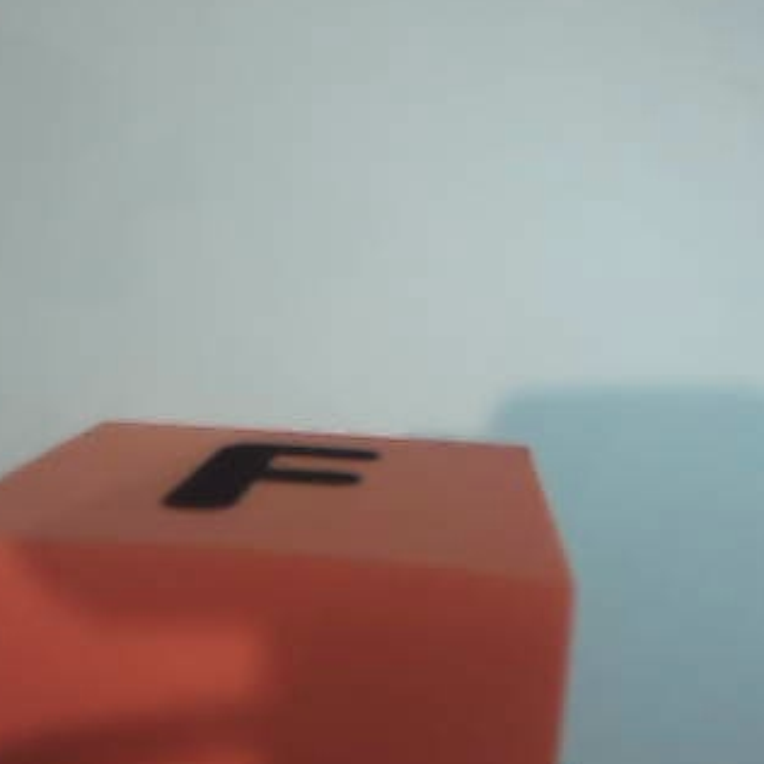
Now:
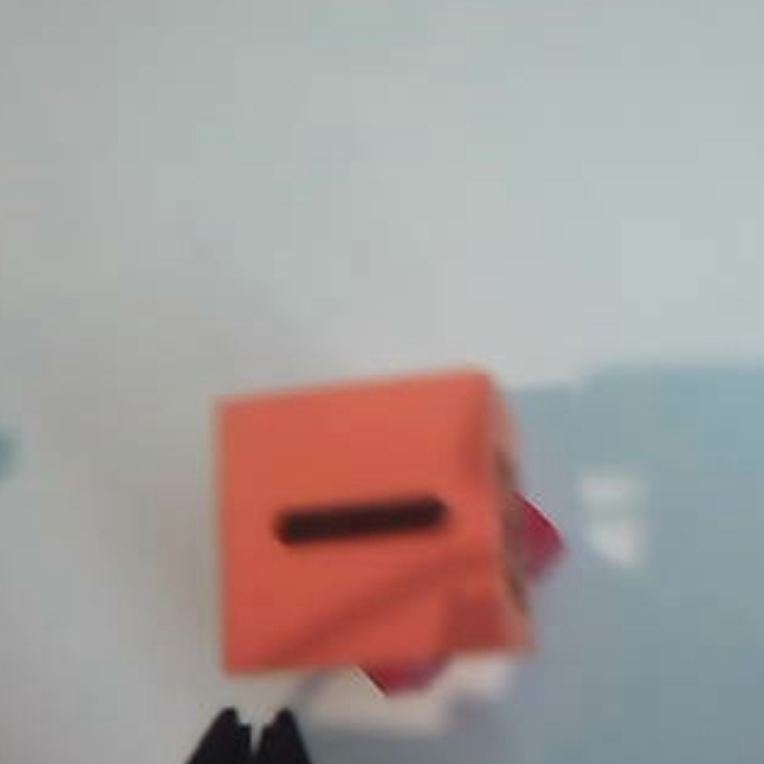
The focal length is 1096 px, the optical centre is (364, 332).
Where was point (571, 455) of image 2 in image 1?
hidden
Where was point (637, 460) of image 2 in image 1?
hidden
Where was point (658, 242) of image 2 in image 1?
[262, 338]
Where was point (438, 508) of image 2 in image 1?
hidden
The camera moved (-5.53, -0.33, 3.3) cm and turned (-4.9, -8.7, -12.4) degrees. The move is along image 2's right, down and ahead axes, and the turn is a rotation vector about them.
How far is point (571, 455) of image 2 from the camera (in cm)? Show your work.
In image 1: hidden, so can't triangulate
Estimated depth ~ 28.0 cm
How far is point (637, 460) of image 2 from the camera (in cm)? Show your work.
In image 1: hidden, so can't triangulate
Estimated depth ~ 27.6 cm
